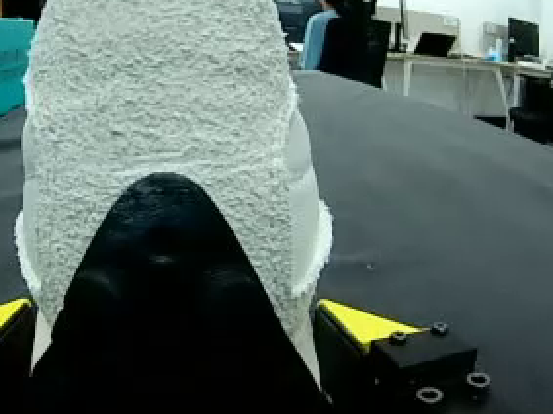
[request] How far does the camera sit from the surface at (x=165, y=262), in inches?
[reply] 2.8in.
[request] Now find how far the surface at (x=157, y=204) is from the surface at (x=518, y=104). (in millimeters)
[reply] 4107mm.
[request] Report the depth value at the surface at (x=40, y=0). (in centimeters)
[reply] 182.4cm.
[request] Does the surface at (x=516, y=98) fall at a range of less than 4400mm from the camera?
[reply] Yep.
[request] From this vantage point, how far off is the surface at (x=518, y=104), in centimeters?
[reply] 332.7cm.
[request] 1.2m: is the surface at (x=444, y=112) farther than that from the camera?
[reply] Nope.
